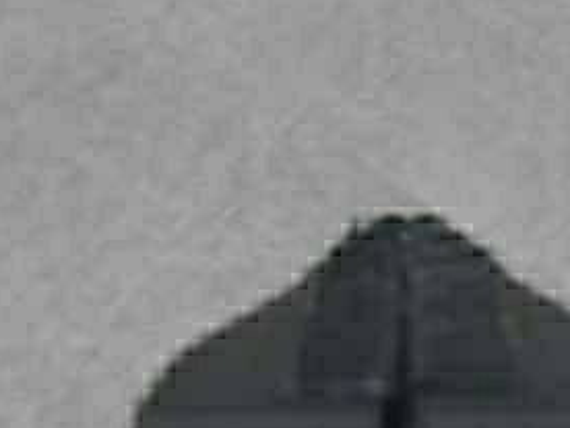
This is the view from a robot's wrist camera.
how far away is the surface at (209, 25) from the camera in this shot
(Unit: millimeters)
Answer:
approx. 1336 mm
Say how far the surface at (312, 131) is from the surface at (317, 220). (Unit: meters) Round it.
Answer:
approx. 0.09 m
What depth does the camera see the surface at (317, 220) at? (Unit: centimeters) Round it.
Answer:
approx. 121 cm
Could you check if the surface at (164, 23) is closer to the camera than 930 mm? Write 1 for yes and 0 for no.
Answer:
0
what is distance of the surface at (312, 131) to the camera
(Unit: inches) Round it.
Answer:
approx. 49 in
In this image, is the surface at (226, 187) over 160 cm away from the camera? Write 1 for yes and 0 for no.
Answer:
0
